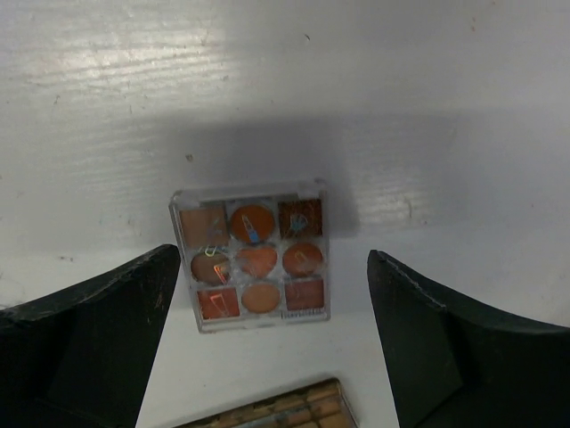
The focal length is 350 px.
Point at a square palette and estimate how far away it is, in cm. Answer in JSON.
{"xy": [254, 241], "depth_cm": 15.6}
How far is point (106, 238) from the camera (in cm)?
15.6
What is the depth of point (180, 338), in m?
0.184
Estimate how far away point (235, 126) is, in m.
0.139
